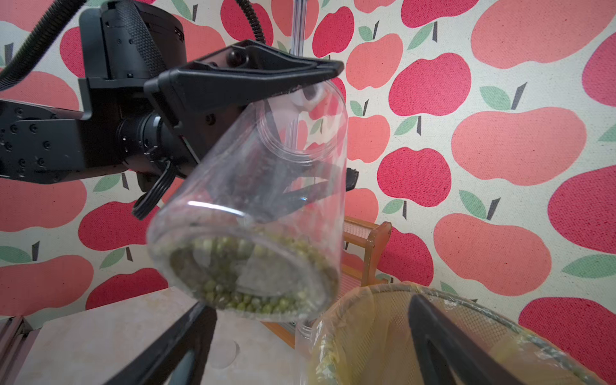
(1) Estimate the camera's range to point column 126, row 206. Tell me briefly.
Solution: 61.8 centimeters from the camera.
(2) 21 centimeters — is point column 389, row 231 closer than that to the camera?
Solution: No
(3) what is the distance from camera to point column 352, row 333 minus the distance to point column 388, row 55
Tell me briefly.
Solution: Something like -36.6 centimeters.
